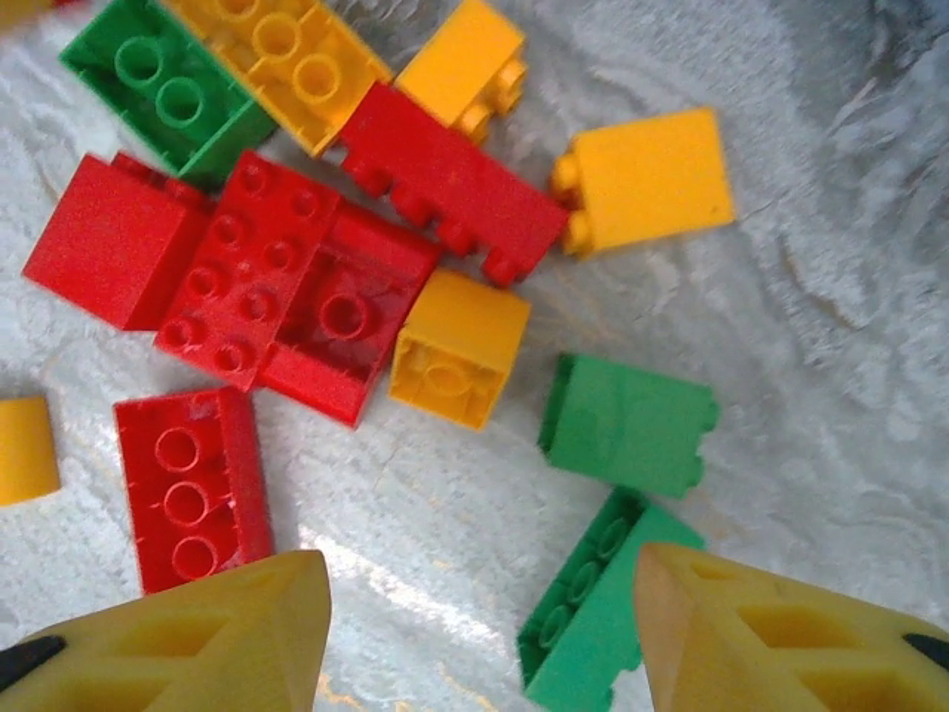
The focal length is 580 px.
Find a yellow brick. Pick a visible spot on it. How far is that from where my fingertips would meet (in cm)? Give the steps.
Where the fingertips would meet: pixel (482, 575), depth ≈ 9.3 cm
Yellow brick: pixel (466, 74), depth ≈ 15.3 cm
Forward = object depth − fingertip depth = 15.3 − 9.3 = 6.0 cm
Right of the fingertips ≈ -0.4 cm
Down from the fingertips ≈ -11.0 cm
Straight-line distance = √(forward² + right² + down²) = √(6.0² + (-0.4)² + (-11.0)²) = 12.5 cm
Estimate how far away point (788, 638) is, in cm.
7.2
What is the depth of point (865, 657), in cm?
5.9
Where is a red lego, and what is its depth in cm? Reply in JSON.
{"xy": [189, 444], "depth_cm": 16.9}
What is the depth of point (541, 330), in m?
0.186
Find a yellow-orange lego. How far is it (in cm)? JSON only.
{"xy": [460, 337], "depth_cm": 15.8}
